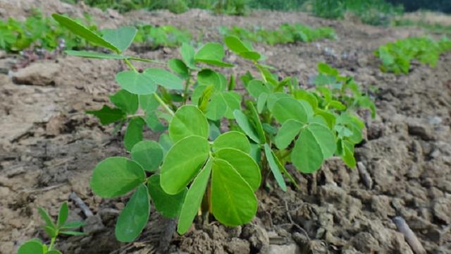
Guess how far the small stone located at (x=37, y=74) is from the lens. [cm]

66.6

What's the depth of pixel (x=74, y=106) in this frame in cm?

58.3

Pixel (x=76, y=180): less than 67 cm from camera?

Yes.

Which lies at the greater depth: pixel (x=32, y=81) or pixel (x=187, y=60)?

pixel (x=32, y=81)

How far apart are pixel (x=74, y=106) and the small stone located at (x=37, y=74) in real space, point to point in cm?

12.2

